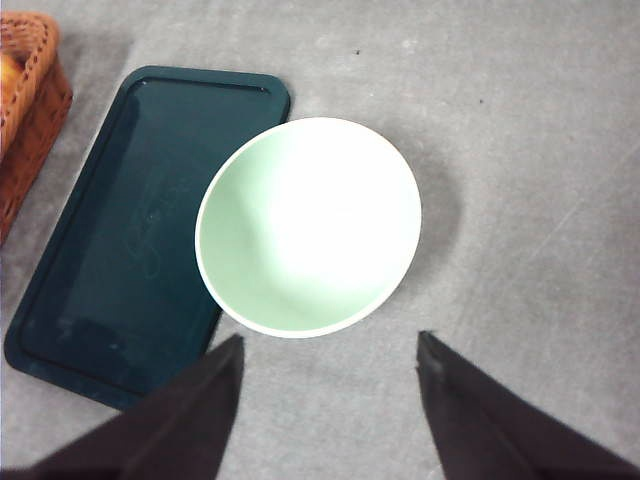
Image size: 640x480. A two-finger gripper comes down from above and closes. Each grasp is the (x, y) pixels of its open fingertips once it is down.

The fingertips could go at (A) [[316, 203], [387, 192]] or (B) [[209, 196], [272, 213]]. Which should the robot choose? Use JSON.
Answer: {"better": "B", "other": "too_narrow"}

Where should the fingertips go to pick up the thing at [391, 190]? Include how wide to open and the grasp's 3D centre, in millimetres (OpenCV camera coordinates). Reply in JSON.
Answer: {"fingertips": [[215, 310], [261, 276]], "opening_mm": 37, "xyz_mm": [-58, 35, 293]}

